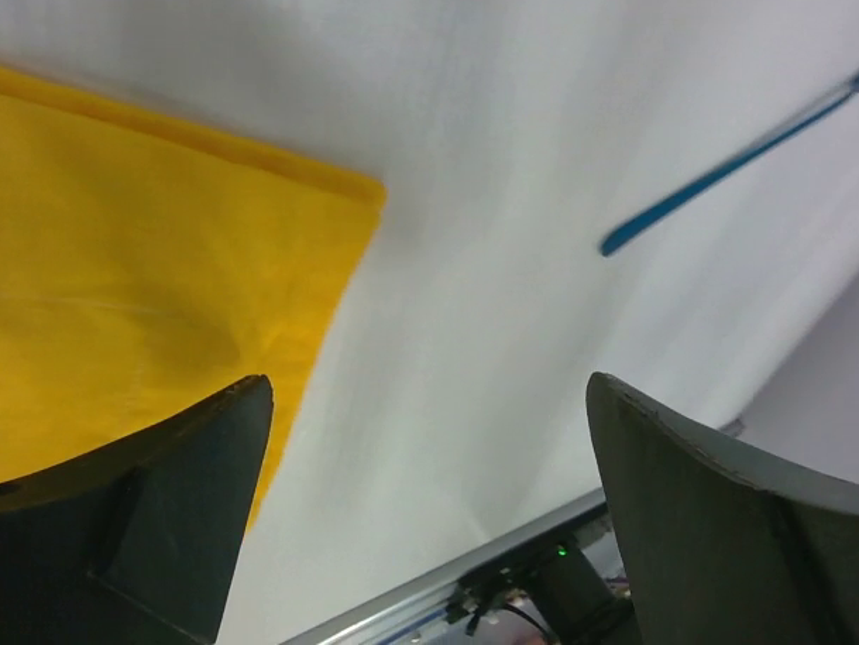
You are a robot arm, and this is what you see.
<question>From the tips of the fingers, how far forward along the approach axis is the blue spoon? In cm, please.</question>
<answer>Roughly 15.0 cm ahead of the tips.</answer>
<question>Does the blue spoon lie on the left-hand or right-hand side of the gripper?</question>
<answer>Right, as far as I can tell.</answer>
